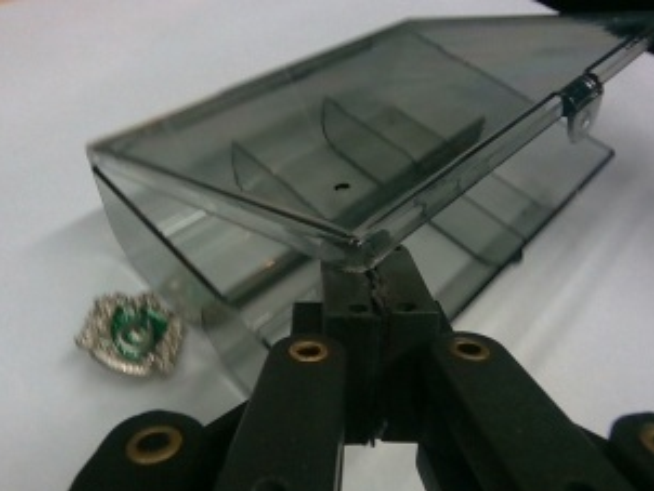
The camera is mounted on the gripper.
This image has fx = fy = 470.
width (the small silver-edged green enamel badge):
33 millimetres
